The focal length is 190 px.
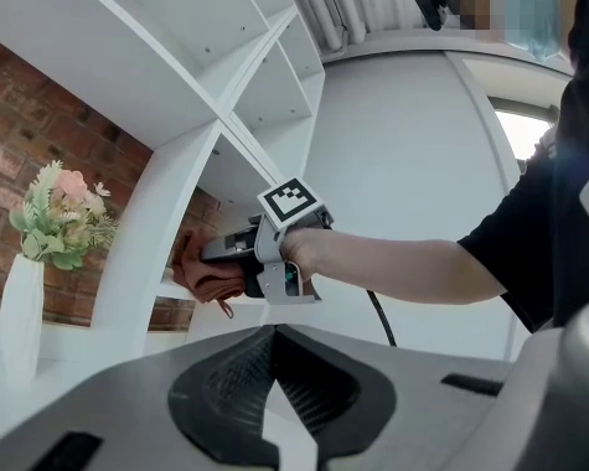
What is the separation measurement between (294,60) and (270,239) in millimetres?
823

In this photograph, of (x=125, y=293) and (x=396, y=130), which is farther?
(x=396, y=130)

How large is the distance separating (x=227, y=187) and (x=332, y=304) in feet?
1.72

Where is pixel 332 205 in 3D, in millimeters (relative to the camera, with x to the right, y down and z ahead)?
(166, -130, 800)

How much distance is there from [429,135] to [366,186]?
0.42m

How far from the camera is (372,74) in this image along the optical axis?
101.4 cm

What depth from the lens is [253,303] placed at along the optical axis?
0.37 metres

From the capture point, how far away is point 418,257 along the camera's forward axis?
0.663 ft

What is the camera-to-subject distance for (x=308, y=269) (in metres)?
0.23

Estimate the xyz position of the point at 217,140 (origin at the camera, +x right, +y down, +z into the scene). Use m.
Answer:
(-0.121, -0.154, 0.266)

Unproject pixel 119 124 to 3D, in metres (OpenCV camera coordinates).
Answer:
(-0.356, -0.235, 0.256)

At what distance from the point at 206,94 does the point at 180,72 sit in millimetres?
49

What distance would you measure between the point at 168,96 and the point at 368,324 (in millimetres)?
772

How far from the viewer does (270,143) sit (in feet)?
1.93

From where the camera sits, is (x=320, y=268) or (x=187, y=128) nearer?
(x=320, y=268)

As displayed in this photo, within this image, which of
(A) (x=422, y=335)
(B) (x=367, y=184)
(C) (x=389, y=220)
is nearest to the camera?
(A) (x=422, y=335)

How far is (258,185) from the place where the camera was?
1.299 feet

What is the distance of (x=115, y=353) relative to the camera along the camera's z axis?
0.17 m

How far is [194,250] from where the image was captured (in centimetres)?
25.9

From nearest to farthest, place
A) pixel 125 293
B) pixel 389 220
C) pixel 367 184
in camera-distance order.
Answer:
1. pixel 125 293
2. pixel 389 220
3. pixel 367 184

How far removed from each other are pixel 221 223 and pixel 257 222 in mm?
358

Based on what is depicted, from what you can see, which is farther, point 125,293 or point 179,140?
point 179,140

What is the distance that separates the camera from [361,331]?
1.929ft
